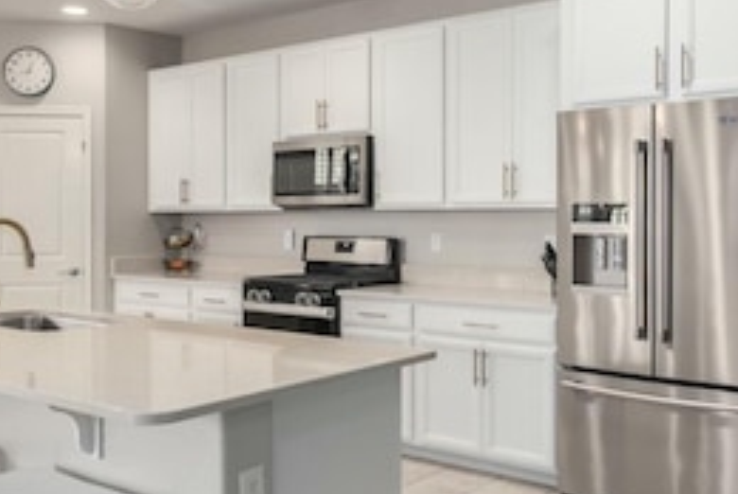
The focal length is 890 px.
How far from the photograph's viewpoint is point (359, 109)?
16.8 feet

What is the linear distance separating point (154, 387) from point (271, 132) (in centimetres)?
370

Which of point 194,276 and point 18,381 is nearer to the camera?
point 18,381

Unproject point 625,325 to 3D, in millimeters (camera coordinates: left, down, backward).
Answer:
(-1032, 309, -3592)

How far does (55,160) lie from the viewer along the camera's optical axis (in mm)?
6119

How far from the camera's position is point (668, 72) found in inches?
144

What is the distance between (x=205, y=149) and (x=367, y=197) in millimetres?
1450

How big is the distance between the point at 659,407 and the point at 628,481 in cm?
34

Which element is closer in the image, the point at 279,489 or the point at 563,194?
the point at 279,489

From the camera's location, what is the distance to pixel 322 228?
5737mm

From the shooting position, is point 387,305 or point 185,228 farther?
point 185,228

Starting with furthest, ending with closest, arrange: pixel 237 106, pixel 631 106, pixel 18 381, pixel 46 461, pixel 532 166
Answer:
pixel 237 106, pixel 532 166, pixel 631 106, pixel 46 461, pixel 18 381

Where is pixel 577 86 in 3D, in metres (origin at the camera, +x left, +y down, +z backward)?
(-0.92, -0.71, -3.88)

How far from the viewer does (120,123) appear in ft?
20.5

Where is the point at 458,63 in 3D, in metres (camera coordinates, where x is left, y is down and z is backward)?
(-0.48, -0.98, -4.69)

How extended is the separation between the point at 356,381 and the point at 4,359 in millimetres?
993

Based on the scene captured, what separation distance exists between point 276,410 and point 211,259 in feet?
14.2

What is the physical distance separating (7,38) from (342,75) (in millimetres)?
2546

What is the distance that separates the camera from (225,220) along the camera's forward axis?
636cm

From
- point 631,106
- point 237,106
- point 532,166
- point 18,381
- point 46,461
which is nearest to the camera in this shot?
point 18,381

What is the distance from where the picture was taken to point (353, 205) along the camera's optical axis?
522 cm

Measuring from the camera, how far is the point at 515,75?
4.48 metres

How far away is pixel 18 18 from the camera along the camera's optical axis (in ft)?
19.6
